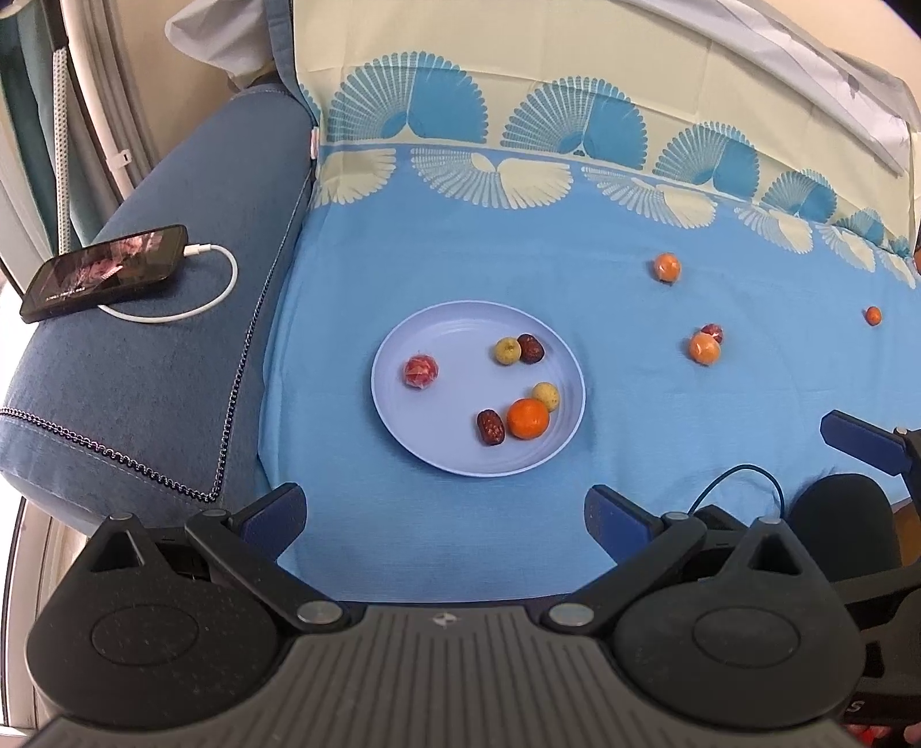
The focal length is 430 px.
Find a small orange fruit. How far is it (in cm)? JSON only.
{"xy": [529, 416], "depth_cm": 36.4}
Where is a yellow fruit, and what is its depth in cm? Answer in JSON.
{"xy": [545, 390], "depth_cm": 38.5}
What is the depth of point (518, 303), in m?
0.483
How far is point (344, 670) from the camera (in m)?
0.045
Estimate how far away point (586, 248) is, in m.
0.550
